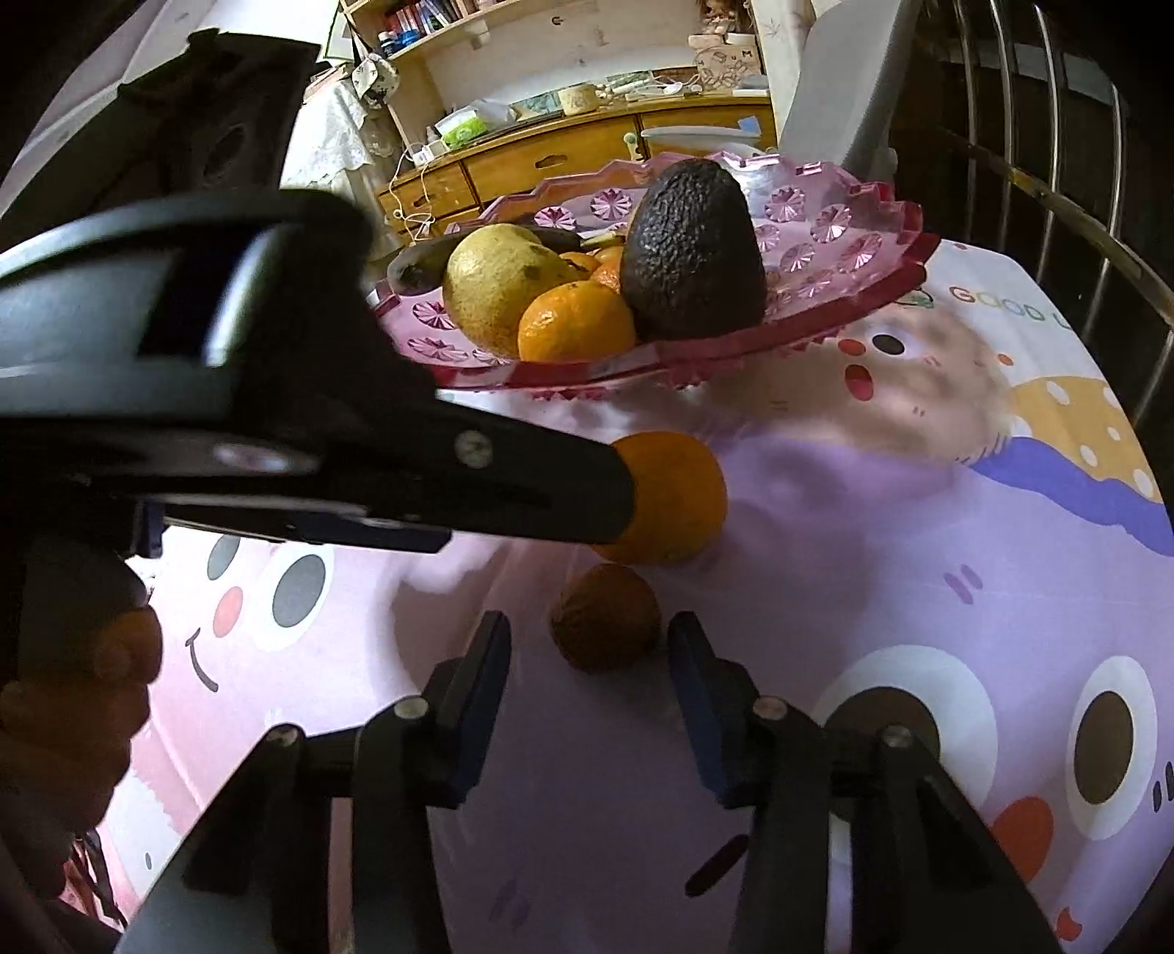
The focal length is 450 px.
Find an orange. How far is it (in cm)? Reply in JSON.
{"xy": [682, 505], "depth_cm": 11.5}
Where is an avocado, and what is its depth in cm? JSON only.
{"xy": [690, 269], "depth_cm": 12.9}
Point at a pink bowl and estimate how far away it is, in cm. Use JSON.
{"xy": [841, 249], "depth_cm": 17.0}
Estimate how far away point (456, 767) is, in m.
0.07
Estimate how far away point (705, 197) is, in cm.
12.0
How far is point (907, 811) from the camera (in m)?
0.04
